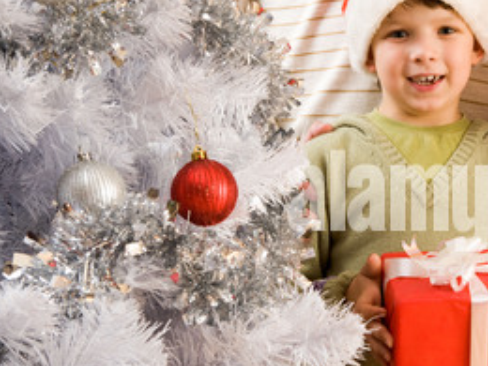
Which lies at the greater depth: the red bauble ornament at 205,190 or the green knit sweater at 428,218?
The green knit sweater
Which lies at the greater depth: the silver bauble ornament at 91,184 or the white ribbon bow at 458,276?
The white ribbon bow
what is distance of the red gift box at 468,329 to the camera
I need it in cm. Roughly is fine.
136 cm
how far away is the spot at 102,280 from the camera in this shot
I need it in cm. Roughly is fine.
116 cm
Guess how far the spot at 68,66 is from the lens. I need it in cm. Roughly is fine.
119 cm
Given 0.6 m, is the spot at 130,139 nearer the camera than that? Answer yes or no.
No
